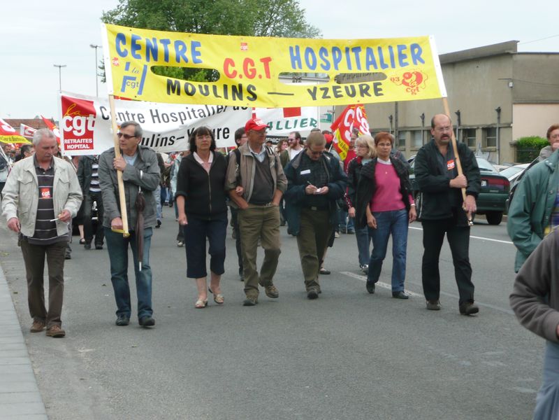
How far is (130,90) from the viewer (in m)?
9.23

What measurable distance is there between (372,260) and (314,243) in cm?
68

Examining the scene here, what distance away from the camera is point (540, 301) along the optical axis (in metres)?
3.40

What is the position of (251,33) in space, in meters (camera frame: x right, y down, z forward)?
(-2.05, -13.08, 67.25)

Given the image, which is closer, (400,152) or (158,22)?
(400,152)

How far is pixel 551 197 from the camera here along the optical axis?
19.0ft

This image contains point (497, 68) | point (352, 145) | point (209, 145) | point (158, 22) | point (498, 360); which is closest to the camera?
point (498, 360)

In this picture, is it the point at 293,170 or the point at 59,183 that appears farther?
the point at 293,170

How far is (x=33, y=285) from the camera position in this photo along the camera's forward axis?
8.20 meters

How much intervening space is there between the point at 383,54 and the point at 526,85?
41314 mm

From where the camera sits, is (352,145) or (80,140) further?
(352,145)

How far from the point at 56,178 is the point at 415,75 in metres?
4.22

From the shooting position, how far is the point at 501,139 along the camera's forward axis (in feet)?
164

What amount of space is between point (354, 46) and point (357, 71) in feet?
1.12

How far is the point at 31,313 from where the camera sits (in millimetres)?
8320

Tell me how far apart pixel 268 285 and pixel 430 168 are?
236 centimetres

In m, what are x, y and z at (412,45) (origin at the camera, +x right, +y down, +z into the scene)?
(1.51, -1.85, 10.23)

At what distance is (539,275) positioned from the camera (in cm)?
339

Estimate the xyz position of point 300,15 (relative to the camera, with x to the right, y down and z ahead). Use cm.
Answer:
(181, -1704, 7912)

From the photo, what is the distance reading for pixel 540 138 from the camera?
4812cm

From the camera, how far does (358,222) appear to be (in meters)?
10.4

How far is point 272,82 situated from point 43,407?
5.18 m

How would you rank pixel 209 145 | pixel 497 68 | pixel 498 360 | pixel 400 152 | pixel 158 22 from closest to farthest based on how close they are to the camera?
pixel 498 360, pixel 209 145, pixel 400 152, pixel 497 68, pixel 158 22
